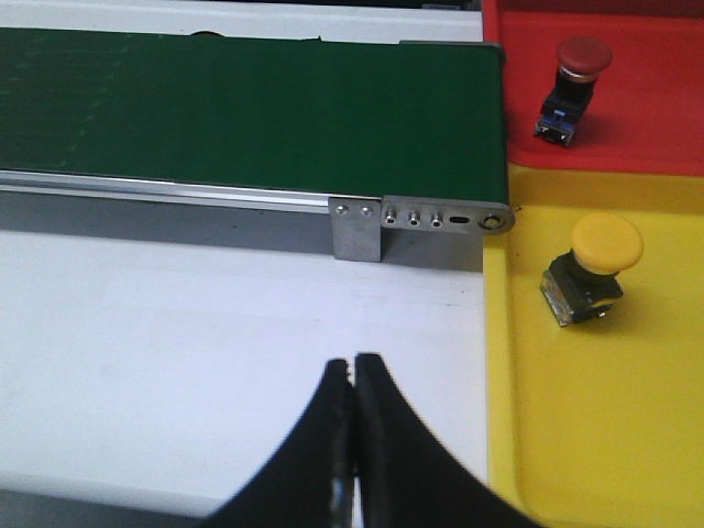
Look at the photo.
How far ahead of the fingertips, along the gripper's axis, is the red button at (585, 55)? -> Approximately 12.3 in.
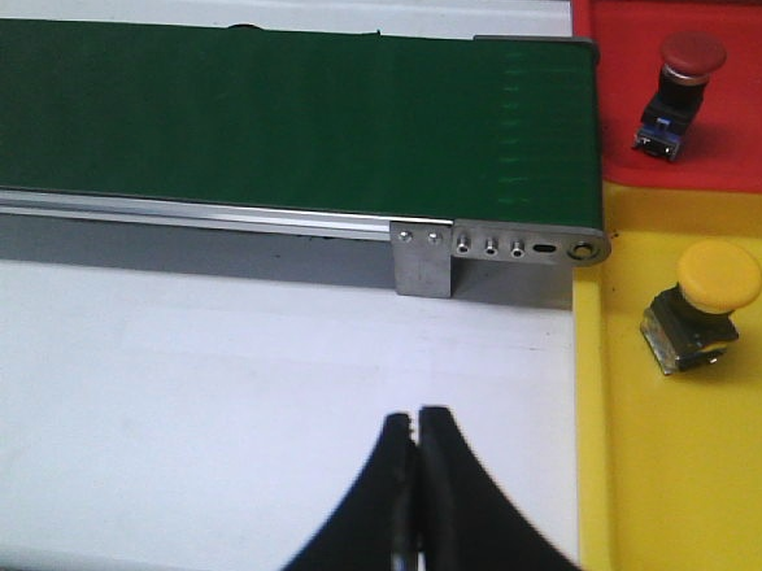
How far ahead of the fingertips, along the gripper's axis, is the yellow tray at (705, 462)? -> Approximately 6.9 in.
